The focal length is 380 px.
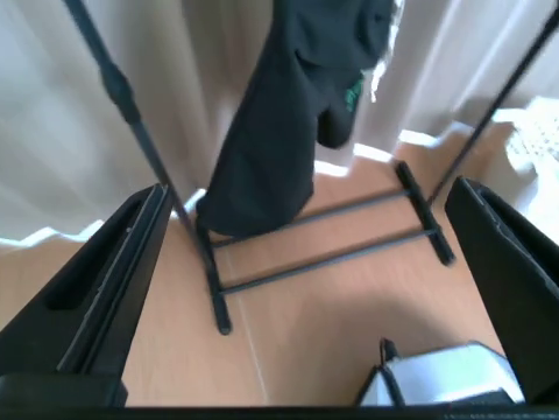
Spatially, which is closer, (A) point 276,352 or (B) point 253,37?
(B) point 253,37

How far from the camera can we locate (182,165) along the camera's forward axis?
1109 mm

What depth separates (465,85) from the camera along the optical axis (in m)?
1.15

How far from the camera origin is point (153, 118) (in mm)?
917

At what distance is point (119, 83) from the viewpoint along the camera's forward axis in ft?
1.65

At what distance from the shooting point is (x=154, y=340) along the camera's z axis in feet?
3.90

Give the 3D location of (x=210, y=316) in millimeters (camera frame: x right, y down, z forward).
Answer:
(-225, 346, 1218)

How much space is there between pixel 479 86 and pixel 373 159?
439mm

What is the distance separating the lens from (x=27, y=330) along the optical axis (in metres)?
0.13

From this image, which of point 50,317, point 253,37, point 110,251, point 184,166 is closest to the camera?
point 50,317

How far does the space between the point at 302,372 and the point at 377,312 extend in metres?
0.31

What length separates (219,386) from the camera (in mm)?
1113

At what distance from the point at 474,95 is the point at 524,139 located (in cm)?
22.1

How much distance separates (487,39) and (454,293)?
763mm

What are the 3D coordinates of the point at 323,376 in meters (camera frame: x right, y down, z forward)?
(0.130, 0.498, 1.120)

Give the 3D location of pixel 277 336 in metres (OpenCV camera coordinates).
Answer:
(-0.006, 0.398, 1.181)

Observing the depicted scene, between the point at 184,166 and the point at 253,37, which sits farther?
the point at 184,166

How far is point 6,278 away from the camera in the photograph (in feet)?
4.12

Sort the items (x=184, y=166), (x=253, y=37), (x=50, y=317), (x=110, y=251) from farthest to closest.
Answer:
(x=184, y=166) → (x=253, y=37) → (x=110, y=251) → (x=50, y=317)

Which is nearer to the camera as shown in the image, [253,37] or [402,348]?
[253,37]

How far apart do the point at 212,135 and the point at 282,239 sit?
475 millimetres

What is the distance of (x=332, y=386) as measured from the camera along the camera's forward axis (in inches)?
43.54

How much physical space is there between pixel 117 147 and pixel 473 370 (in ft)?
3.39
